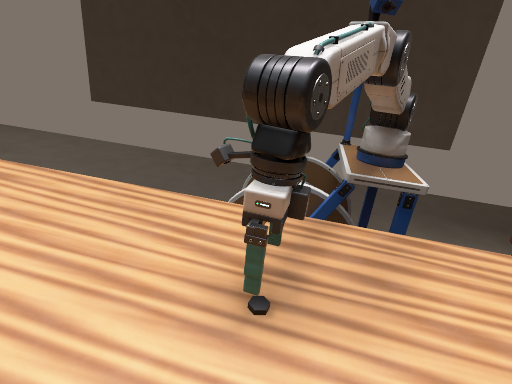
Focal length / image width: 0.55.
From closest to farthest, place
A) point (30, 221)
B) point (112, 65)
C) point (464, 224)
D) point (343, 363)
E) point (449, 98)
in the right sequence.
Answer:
point (343, 363)
point (30, 221)
point (464, 224)
point (449, 98)
point (112, 65)

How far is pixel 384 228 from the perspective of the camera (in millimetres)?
2434

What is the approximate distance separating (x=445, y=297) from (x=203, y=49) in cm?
737.9

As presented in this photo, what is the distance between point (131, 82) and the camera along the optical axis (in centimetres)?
742.7

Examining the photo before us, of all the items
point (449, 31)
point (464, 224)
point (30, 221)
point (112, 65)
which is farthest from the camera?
point (112, 65)

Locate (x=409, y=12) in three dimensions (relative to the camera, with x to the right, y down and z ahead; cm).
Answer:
(303.9, -355.4, 566.6)

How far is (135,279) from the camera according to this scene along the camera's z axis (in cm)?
43.1

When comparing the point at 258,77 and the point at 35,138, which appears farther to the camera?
the point at 35,138

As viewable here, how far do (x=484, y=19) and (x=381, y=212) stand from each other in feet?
17.785

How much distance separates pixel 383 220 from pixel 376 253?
2212 millimetres

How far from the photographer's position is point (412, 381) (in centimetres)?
32.4

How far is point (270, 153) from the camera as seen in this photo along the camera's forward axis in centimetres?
32.5

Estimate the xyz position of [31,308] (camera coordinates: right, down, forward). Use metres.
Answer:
(-0.285, 0.148, 0.363)

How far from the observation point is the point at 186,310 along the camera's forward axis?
1.267 ft

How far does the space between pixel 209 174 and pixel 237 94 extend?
4.280 meters

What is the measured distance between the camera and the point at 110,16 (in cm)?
696.2

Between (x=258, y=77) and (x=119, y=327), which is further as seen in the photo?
(x=119, y=327)

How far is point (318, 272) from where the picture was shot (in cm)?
49.3

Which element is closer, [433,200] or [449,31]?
[433,200]

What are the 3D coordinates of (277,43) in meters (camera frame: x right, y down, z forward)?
(0.478, -3.305, 6.369)

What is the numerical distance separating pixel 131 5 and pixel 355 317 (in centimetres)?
842.8

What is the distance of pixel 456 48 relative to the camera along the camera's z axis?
5.701m

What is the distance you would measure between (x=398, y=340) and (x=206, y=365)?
0.249 m
